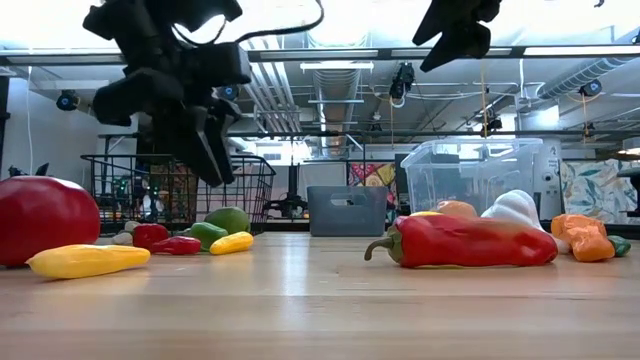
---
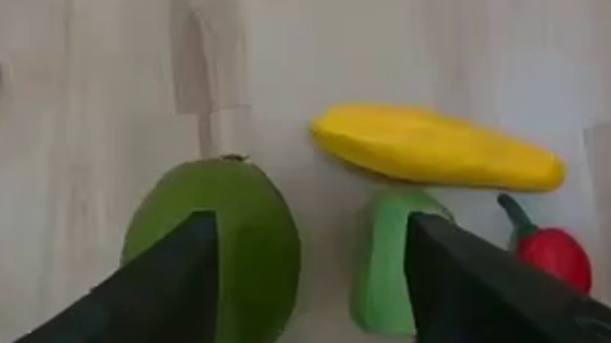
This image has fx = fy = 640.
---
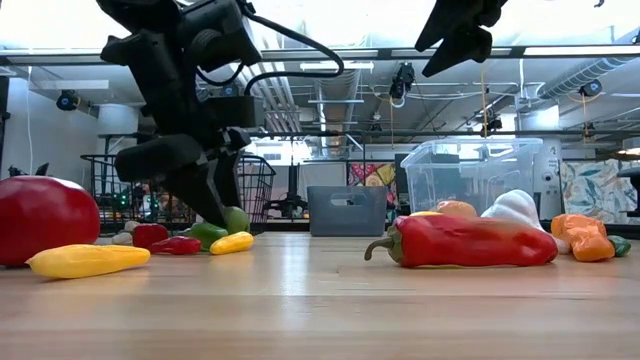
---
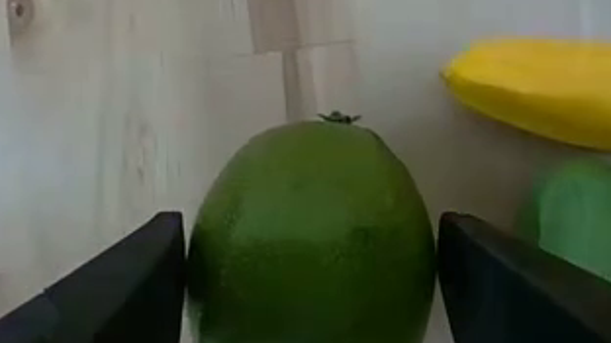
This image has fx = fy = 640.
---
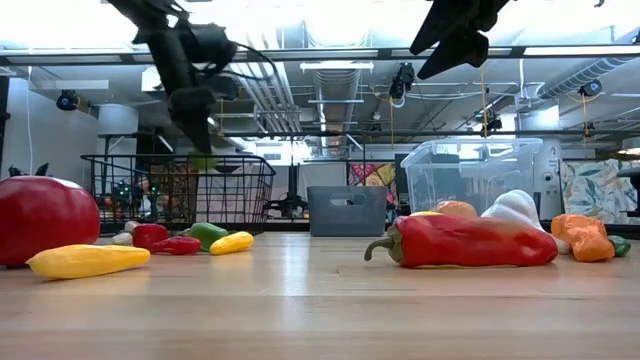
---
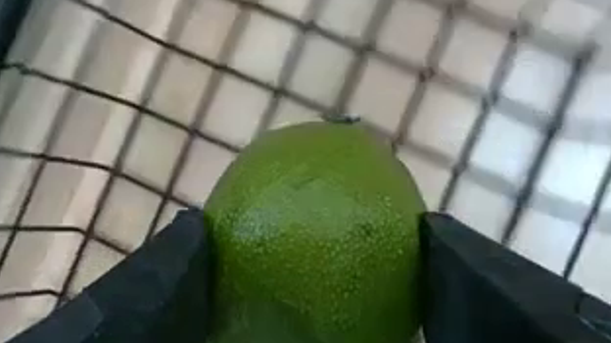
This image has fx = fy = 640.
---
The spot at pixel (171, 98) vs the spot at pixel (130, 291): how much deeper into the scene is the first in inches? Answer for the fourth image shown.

~2.7 in

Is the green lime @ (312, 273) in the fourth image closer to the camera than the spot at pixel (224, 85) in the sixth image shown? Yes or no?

Yes

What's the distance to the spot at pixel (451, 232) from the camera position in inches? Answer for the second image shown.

~3.9 in

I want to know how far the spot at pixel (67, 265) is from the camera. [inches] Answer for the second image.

~7.3 in

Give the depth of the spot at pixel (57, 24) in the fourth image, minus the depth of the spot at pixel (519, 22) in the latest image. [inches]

-3.6 in

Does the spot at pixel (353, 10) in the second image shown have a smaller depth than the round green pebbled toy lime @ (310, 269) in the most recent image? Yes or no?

No

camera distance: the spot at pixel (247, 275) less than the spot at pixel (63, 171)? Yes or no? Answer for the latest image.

Yes

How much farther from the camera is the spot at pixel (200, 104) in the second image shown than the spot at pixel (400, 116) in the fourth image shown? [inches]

2.0 in

